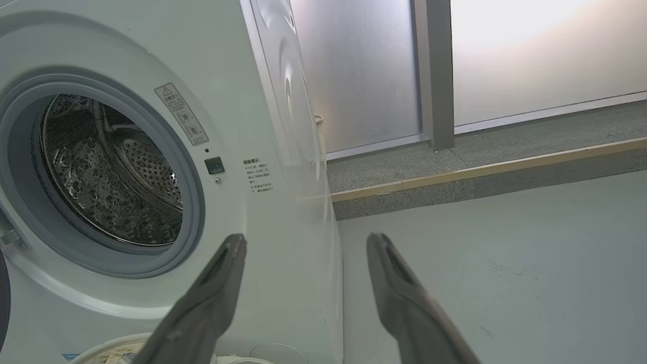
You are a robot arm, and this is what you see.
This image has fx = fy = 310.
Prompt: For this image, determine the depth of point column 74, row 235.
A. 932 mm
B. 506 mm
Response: B.

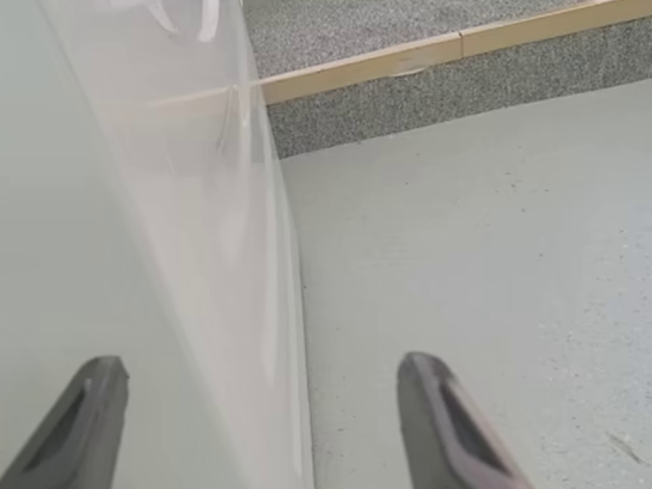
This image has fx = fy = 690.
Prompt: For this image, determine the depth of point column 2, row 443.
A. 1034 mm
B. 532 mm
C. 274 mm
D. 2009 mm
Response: C.

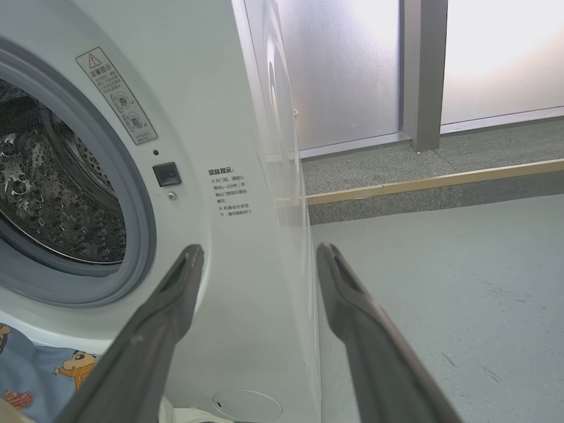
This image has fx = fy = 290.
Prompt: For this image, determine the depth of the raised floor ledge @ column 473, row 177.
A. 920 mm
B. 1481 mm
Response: A.

